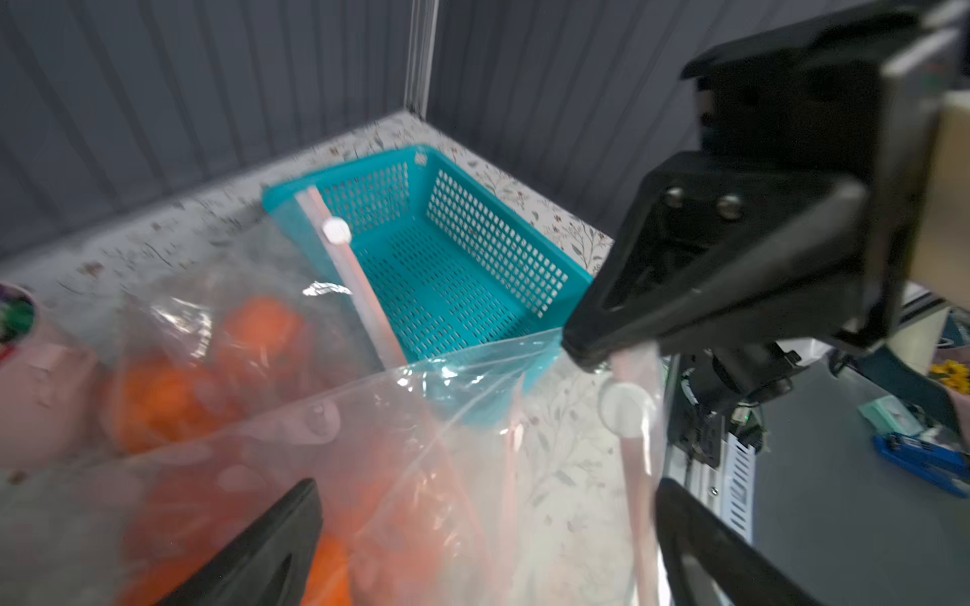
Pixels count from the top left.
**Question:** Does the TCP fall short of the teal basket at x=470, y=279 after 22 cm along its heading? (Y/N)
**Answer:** Y

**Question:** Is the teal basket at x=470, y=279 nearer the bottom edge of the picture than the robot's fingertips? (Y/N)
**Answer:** N

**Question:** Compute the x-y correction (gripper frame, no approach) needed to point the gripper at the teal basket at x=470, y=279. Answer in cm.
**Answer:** left 2, then down 12

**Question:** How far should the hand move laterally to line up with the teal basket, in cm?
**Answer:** left 2

